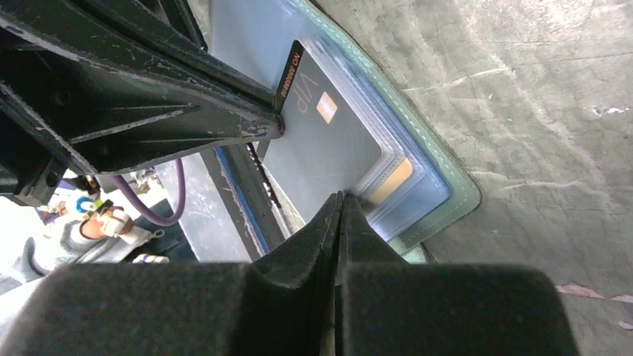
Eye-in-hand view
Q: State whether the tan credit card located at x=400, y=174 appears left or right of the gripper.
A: right
